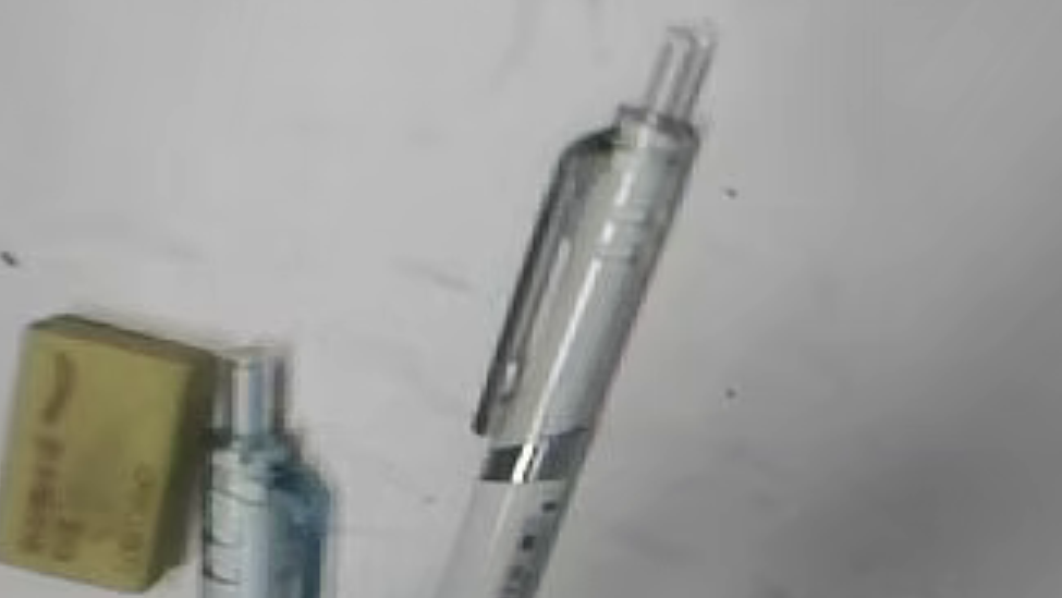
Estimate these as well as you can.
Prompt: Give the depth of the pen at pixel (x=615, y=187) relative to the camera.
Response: Depth: 20.5 cm.

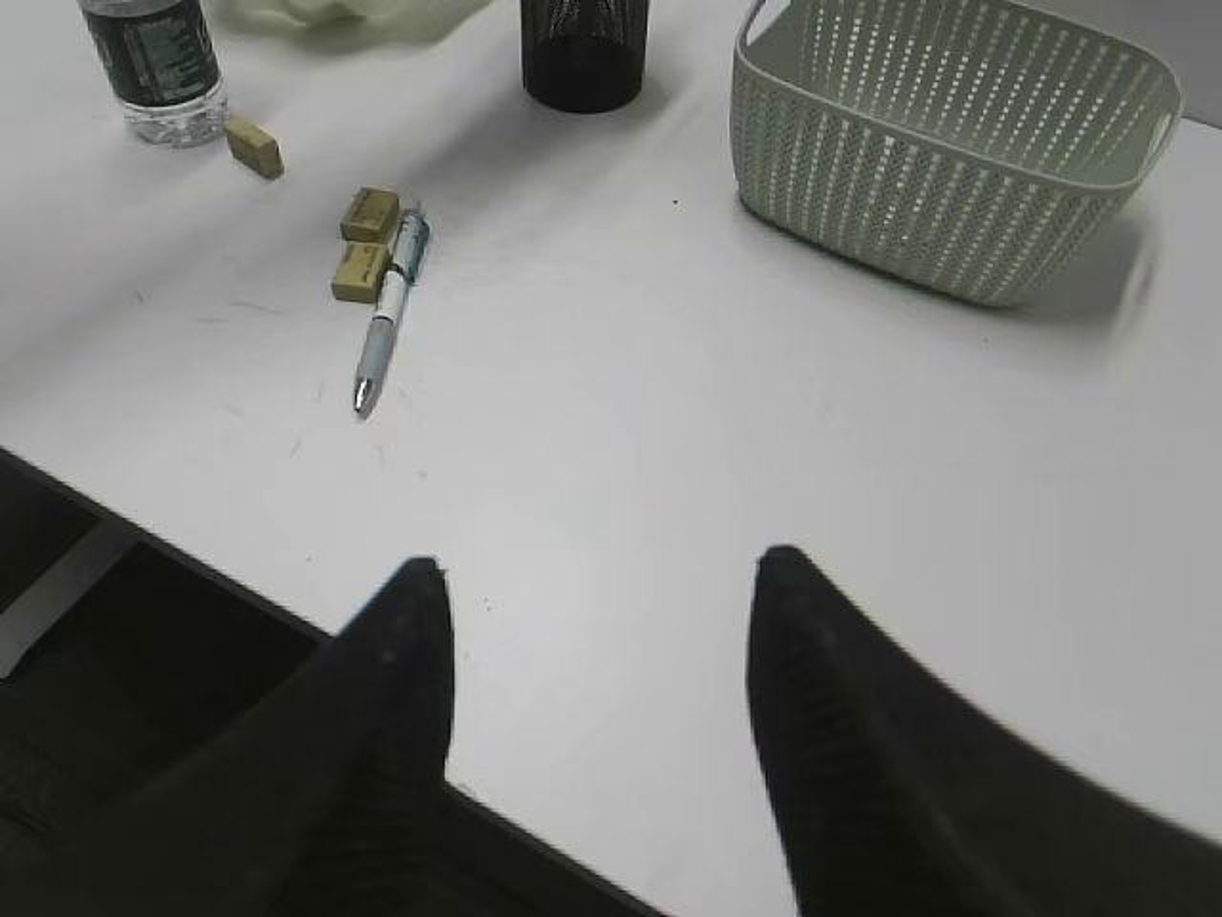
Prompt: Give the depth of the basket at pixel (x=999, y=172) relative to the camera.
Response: Depth: 41.8 cm.

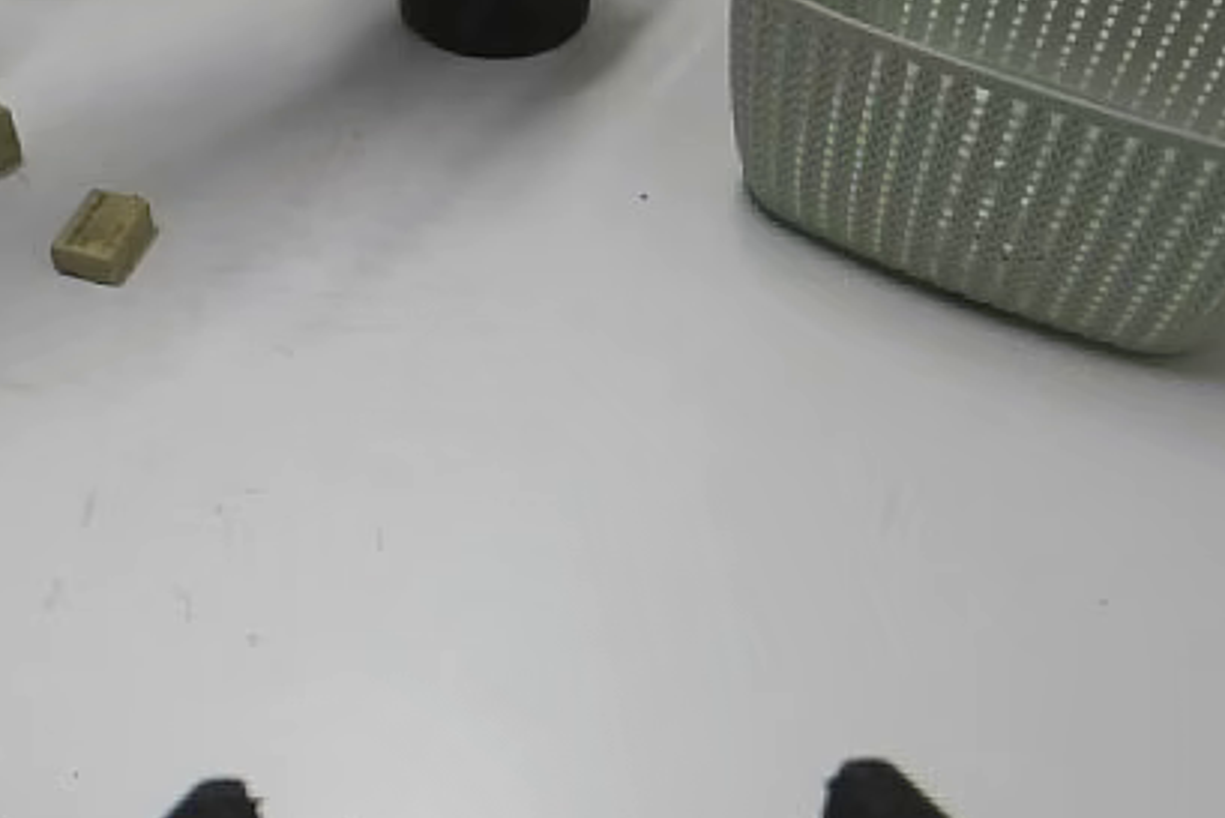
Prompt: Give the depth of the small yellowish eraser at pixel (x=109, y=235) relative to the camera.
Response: Depth: 48.3 cm.

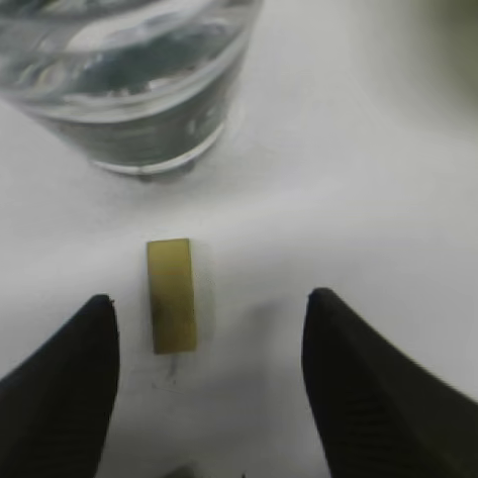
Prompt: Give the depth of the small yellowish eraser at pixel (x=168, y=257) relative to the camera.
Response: Depth: 13.3 cm.

